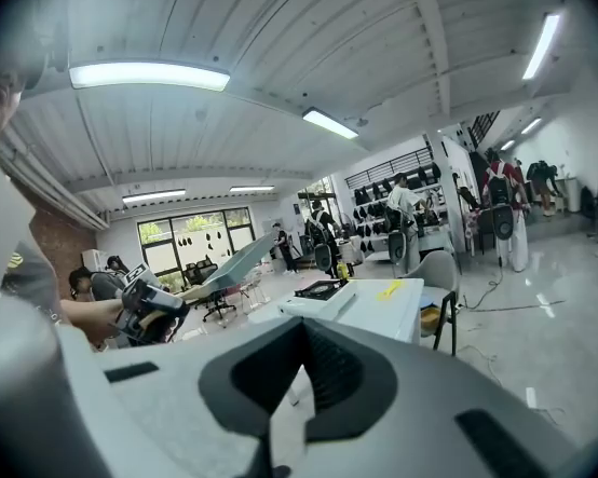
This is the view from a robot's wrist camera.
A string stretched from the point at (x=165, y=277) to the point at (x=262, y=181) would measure 2.90 m.
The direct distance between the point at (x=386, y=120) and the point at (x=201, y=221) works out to 3.92 m.
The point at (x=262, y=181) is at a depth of 3.16 m.
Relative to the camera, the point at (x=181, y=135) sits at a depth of 1.48 m.
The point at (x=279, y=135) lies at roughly 1.95 m from the camera.
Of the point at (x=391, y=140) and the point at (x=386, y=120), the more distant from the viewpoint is the point at (x=391, y=140).
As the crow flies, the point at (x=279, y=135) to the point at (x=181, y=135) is 1.18 m.
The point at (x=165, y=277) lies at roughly 2.98 m from the camera.
